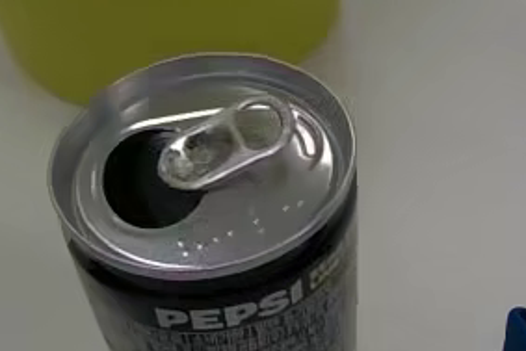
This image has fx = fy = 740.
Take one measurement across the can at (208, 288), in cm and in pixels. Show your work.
Actual span ≈ 4.9 cm
Edges: (84, 288), (355, 288)
Apparent span = 355 - 84 = 271 px
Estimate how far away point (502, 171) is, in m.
0.252
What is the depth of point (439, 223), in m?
0.238
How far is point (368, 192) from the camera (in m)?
0.252
